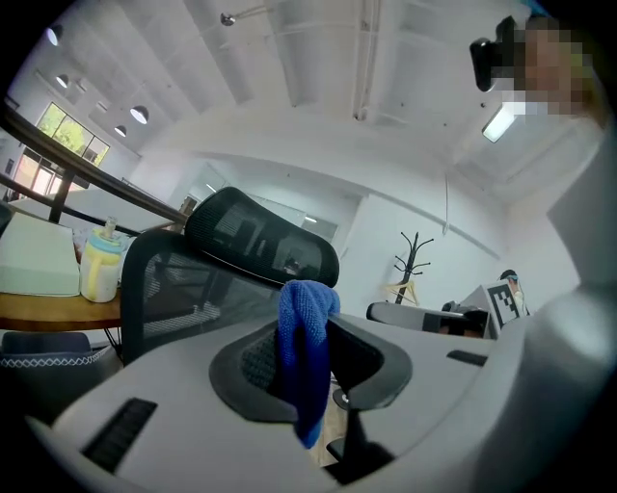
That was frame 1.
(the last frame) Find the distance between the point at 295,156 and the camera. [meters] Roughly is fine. 1.8 m
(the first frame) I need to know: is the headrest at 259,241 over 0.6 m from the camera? no
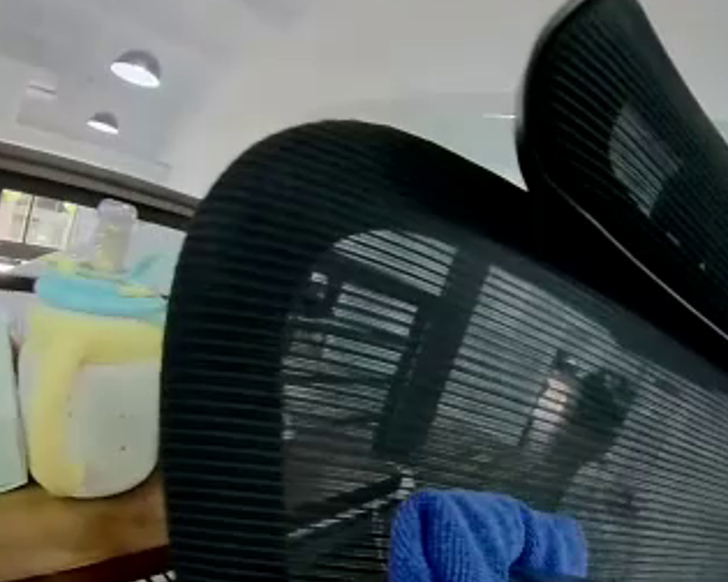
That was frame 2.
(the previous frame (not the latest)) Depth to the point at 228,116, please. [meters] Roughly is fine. 2.3 m
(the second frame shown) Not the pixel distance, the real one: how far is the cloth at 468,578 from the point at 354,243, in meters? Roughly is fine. 0.1 m
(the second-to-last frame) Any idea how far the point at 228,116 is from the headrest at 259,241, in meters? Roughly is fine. 3.7 m
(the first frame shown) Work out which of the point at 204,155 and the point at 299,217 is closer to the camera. the point at 204,155
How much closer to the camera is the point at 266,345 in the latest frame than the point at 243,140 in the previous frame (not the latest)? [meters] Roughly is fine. 1.9 m
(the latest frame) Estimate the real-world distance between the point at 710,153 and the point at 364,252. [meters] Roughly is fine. 0.2 m
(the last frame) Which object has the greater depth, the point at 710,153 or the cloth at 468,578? the point at 710,153
